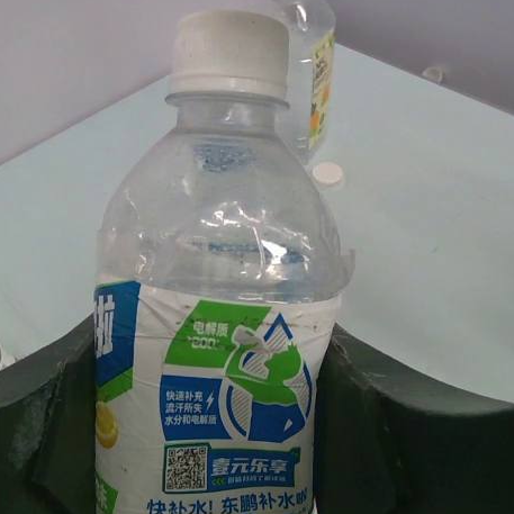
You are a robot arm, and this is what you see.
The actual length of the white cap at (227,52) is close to 28 mm.
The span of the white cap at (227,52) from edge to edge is 18 mm.
